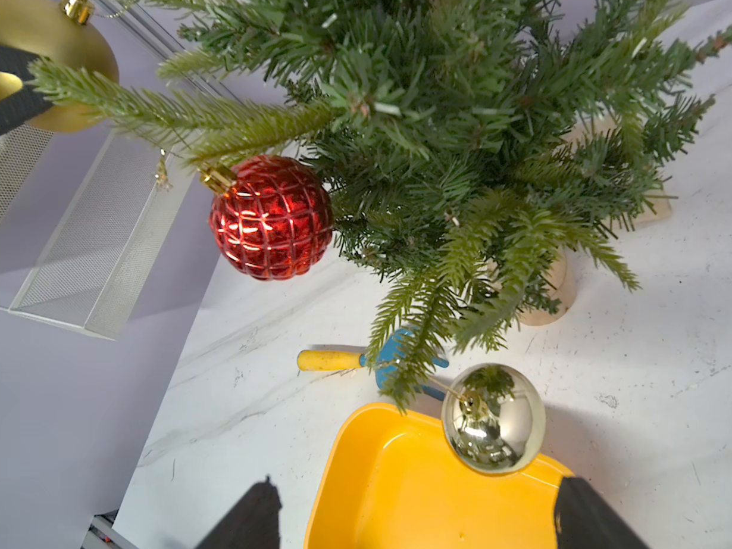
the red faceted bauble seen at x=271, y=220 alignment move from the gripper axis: left: 6.5 centimetres; up: 2.8 centimetres
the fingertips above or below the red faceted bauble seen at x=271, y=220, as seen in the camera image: below
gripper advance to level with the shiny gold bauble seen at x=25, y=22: 15.2 centimetres
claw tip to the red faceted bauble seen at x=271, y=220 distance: 12.9 centimetres
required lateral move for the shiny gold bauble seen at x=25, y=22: left
